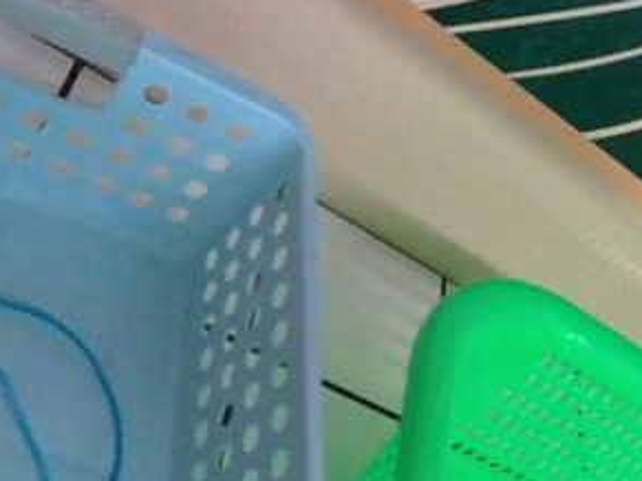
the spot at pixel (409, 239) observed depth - 44 centimetres
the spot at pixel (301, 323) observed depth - 27 centimetres
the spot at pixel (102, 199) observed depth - 33 centimetres
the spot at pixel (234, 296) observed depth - 31 centimetres
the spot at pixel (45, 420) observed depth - 29 centimetres
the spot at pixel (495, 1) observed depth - 35 centimetres
